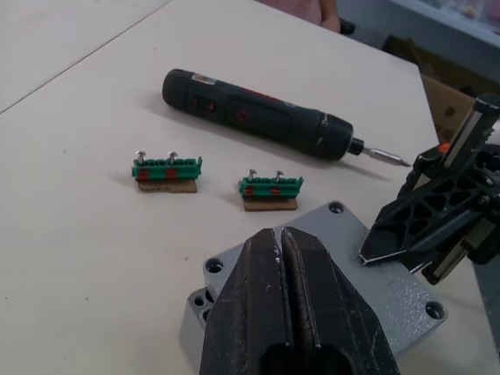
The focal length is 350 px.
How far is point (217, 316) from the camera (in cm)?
6.6
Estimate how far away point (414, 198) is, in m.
0.162
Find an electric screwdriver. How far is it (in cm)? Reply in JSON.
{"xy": [312, 131], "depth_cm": 29.9}
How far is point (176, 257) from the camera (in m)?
0.214
